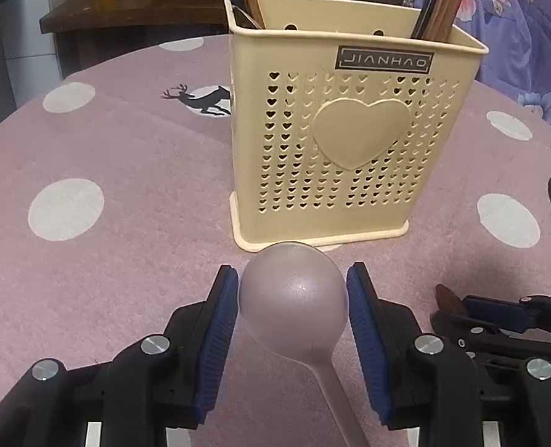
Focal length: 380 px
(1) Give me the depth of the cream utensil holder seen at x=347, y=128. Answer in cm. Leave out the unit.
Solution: 19.5
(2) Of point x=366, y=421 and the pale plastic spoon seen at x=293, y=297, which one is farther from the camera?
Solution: point x=366, y=421
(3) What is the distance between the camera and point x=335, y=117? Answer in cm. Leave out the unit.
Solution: 18.8
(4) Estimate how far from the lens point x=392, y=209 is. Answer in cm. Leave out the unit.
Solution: 25.8
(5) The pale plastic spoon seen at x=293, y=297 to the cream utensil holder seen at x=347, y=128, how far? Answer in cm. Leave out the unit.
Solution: 10.9
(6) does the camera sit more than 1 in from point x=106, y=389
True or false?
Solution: true
